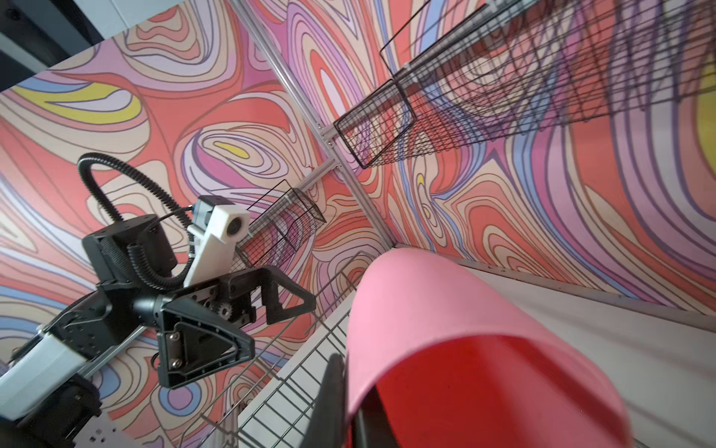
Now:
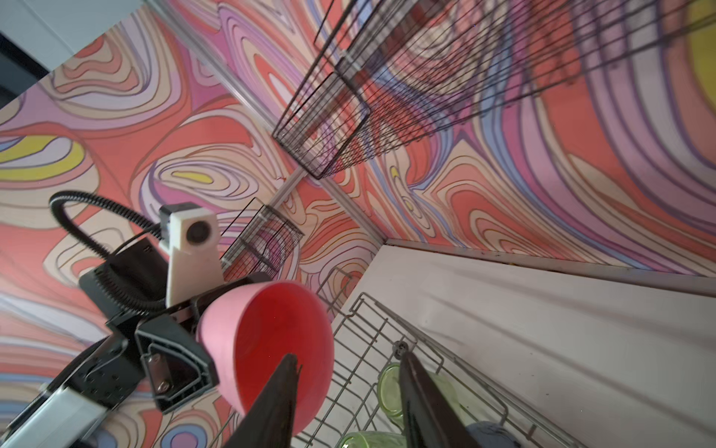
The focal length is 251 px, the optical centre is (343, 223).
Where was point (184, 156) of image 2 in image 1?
[227, 129]
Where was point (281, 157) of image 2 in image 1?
[313, 148]
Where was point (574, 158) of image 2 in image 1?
[590, 190]
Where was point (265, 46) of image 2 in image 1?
[324, 45]
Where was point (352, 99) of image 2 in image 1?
[401, 106]
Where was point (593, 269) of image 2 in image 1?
[589, 293]
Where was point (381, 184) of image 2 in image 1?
[404, 189]
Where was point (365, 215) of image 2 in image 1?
[380, 216]
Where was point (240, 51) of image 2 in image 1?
[298, 44]
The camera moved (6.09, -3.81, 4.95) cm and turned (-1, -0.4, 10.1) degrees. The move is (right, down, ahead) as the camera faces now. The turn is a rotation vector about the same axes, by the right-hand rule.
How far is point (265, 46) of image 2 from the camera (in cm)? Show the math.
Same point in image 1: (324, 45)
Lens distortion: small, but non-square pixels can throw off triangulation
Estimated depth ≈ 55.3 cm
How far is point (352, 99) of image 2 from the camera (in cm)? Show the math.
Same point in image 1: (401, 106)
Lens distortion: small, but non-square pixels can throw off triangulation
Estimated depth ≈ 50.4 cm
